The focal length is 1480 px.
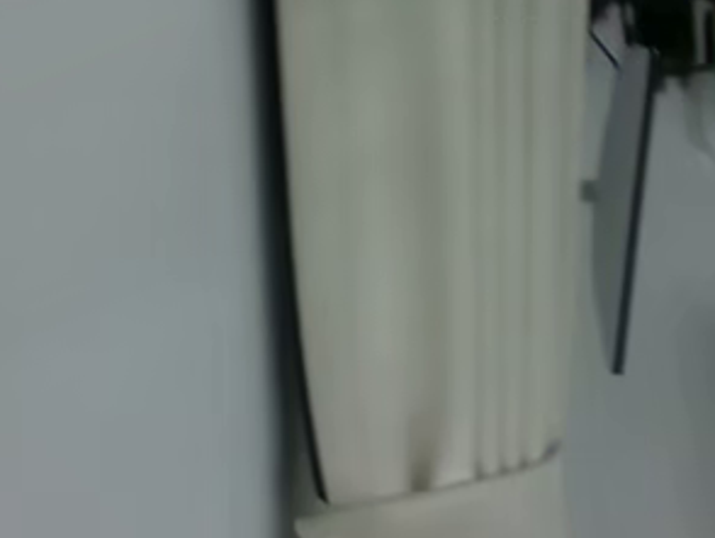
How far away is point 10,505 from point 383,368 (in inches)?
13.28

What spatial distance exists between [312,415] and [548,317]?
0.496 ft

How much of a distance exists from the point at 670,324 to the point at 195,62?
87.89 inches

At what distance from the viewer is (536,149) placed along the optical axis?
0.845 metres

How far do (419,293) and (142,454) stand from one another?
0.744 feet

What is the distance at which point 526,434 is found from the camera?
877 mm

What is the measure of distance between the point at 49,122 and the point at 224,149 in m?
0.219

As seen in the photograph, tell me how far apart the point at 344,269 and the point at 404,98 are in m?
0.104

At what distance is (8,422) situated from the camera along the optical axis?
54.0 cm

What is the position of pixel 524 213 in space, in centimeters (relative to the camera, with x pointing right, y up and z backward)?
(9.5, 3.2, -84.6)

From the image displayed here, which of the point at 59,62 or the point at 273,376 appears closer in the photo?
the point at 59,62

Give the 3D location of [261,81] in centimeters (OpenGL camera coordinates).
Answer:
(-5.5, 10.7, -83.7)

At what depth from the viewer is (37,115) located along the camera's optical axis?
554 millimetres

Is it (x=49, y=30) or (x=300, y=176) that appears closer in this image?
(x=49, y=30)

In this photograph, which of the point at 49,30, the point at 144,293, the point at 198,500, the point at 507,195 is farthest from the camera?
the point at 507,195

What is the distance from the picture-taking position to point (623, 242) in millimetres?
1729

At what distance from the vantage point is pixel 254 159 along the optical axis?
82.7cm

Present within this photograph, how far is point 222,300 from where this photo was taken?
0.778m

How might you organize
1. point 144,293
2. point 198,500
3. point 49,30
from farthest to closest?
point 198,500, point 144,293, point 49,30

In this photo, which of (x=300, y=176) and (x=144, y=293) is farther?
(x=300, y=176)

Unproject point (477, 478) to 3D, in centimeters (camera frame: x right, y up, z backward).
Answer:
(7.0, -12.2, -86.6)

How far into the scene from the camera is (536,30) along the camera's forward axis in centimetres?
82.9

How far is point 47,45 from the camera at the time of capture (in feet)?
1.842
